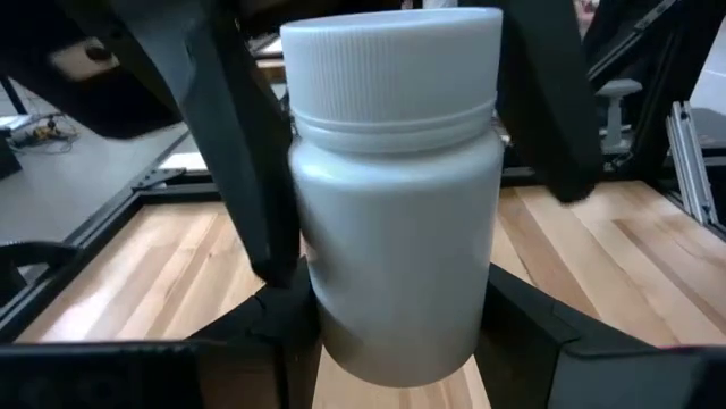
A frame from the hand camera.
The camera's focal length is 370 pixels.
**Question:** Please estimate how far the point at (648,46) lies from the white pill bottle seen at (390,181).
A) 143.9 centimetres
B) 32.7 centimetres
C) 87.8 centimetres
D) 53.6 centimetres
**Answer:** D)

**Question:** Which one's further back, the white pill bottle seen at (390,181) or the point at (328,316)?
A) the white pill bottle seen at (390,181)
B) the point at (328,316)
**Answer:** B)

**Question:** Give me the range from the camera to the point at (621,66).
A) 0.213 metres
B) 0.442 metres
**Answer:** B)

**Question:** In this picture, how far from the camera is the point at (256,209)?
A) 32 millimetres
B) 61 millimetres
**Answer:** B)

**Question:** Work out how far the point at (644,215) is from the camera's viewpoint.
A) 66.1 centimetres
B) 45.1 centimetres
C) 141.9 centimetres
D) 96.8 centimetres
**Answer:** B)

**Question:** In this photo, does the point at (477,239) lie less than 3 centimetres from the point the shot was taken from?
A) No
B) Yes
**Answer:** A)

